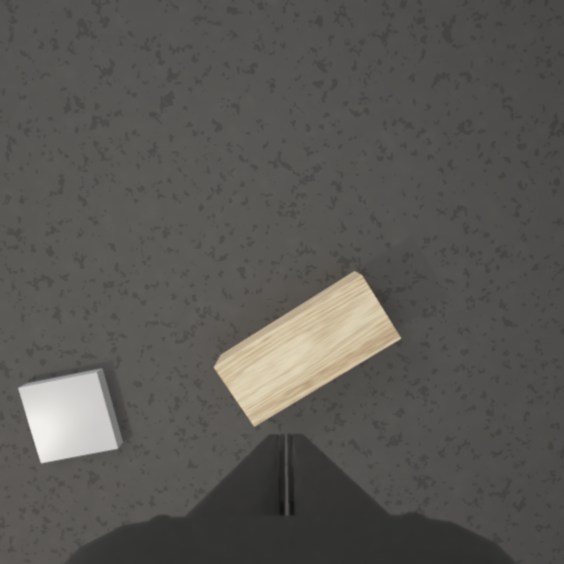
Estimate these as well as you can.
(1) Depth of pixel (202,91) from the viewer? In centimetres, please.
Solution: About 22.1 cm.
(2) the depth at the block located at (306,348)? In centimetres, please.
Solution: About 21.6 cm.
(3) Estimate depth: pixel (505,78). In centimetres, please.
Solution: About 21.7 cm.
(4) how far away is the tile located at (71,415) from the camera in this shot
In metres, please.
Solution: About 0.240 m.
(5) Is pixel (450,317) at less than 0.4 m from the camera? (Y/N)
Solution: Y.
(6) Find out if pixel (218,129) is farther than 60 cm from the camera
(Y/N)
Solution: N.
